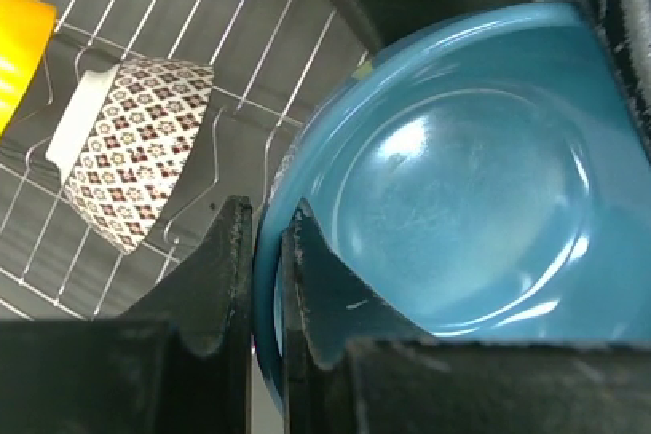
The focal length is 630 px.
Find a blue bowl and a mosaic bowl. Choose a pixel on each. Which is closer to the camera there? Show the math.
Blue bowl: at (473, 195), depth: about 16.3 cm
Mosaic bowl: at (130, 147), depth: about 30.3 cm
Depths: 16.3 < 30.3
Closer to the camera: blue bowl
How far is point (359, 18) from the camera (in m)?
0.178
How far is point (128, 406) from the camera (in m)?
0.032
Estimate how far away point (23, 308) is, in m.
0.435
